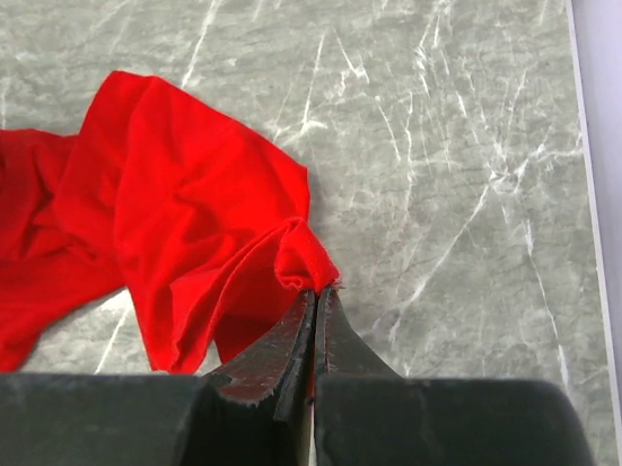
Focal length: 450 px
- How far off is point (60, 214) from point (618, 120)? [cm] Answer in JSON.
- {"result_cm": 48.0}
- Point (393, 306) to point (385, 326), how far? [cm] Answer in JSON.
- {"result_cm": 1.8}
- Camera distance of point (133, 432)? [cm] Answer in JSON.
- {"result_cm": 3.2}
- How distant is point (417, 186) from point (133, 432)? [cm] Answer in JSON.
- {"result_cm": 37.9}
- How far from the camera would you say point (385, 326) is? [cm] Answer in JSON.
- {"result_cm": 36.5}
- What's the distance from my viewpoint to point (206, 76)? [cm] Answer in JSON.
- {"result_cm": 42.0}
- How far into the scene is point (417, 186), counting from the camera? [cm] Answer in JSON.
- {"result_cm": 39.1}
